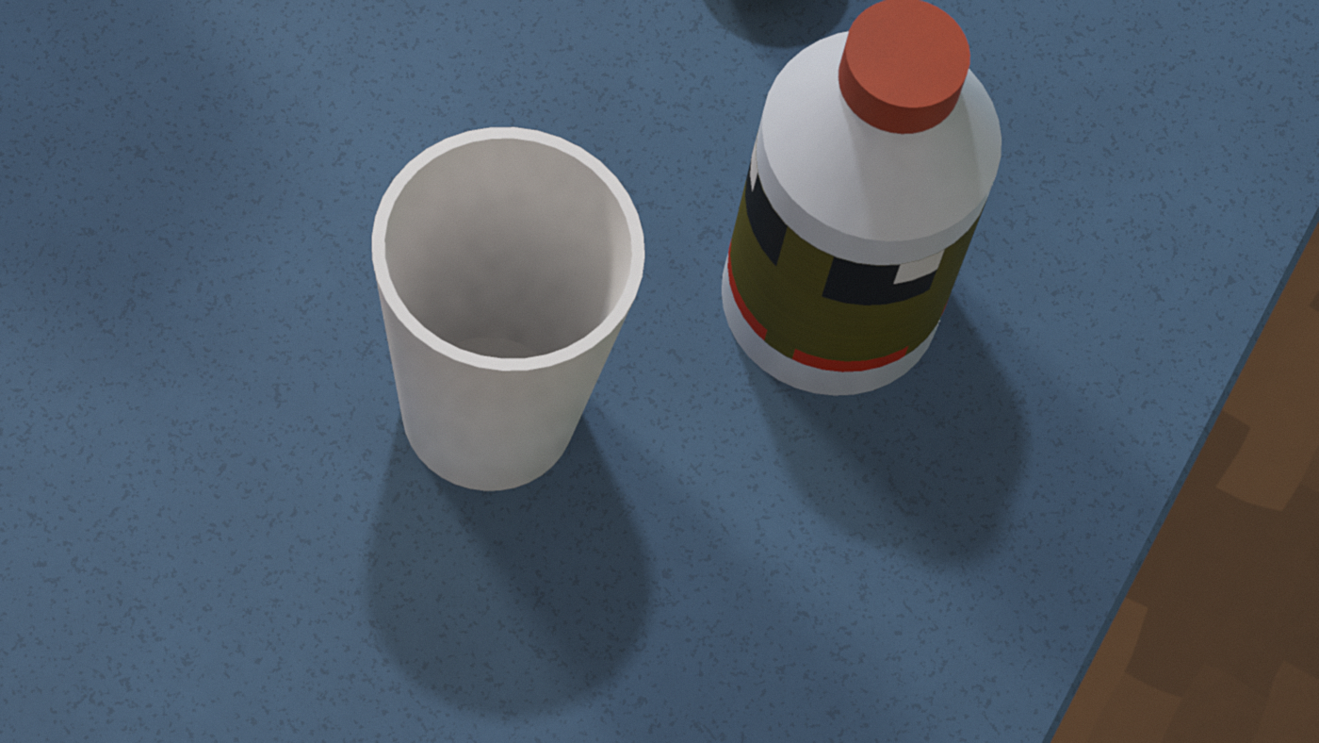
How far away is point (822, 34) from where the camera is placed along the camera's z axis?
0.969 meters

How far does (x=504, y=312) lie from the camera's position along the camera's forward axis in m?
0.904

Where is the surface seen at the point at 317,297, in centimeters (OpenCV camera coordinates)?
(-9.2, -2.0, 91.9)

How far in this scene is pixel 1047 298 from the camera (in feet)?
3.085

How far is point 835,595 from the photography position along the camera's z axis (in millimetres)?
897

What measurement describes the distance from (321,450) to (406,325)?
9.8 cm

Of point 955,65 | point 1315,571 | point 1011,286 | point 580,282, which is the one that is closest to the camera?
point 955,65

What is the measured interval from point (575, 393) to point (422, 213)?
5.8 centimetres

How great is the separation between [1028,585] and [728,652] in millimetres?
82

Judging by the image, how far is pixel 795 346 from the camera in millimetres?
901

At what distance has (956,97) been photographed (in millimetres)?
820

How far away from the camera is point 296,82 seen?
37.26 inches

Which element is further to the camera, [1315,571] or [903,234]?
[1315,571]

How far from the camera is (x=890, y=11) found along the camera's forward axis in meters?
0.821

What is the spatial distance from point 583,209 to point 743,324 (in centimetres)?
8.2

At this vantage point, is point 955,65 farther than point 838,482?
No

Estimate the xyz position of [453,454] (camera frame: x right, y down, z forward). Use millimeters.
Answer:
(-53, 21, 878)
